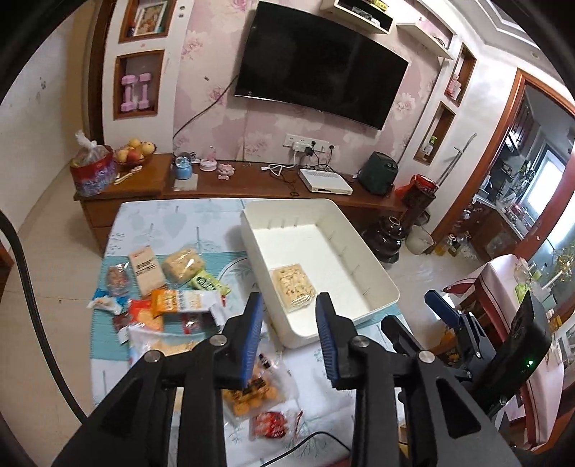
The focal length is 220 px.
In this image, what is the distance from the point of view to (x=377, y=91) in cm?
116.2

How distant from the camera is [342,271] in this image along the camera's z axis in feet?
1.712

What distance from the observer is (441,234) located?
5.838 feet

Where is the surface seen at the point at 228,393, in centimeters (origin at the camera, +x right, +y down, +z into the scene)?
(-8.1, 21.1, 25.2)

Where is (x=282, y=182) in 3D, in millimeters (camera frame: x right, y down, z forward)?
(-24, -384, 1343)

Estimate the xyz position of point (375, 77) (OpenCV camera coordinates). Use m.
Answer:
(0.599, -1.120, 1.079)

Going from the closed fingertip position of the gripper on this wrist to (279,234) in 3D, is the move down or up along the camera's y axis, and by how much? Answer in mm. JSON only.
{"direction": "up", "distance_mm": 60}

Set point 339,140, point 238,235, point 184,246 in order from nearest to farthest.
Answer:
point 184,246 < point 238,235 < point 339,140

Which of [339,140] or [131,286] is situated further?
[339,140]

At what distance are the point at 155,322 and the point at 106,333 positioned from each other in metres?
0.123

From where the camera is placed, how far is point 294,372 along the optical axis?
0.332 m

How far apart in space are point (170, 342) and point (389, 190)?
5.851 feet

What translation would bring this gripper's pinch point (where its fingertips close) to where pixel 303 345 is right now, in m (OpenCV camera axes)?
(0.030, 0.139, 0.224)

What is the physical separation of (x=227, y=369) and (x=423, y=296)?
1.879m

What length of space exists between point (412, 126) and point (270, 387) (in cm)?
206.6

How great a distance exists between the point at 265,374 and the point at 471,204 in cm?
242.4

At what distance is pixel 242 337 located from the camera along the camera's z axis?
0.280ft

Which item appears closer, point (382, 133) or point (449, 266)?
point (382, 133)

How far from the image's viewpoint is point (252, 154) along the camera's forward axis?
1403 mm

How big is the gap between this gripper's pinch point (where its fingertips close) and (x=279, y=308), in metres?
0.211

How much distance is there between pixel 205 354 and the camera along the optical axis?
0.233 feet

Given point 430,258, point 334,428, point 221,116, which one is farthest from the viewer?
point 430,258

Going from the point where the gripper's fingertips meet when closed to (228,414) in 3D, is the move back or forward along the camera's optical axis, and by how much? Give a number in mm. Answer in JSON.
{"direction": "forward", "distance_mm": 125}

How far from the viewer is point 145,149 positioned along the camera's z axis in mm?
900

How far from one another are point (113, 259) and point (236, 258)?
288 millimetres

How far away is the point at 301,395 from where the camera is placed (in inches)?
11.94

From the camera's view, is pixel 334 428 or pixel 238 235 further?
pixel 238 235
